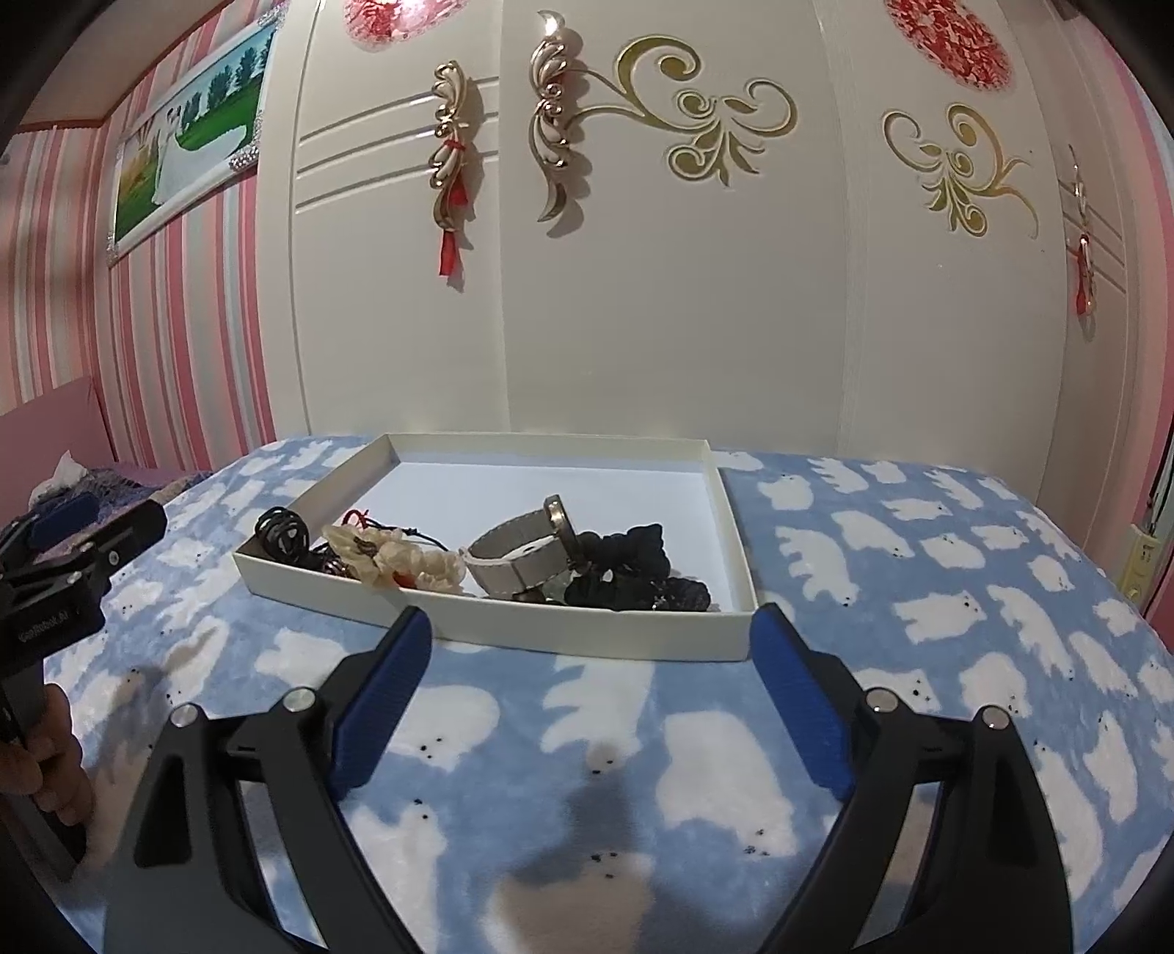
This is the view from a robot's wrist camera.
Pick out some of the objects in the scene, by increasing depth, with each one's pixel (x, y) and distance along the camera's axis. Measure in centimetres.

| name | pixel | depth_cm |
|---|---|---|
| black scrunchie | [630, 570] | 23.2 |
| black cable | [282, 533] | 25.1 |
| white shallow box | [453, 488] | 39.8 |
| red tassel | [450, 260] | 45.5 |

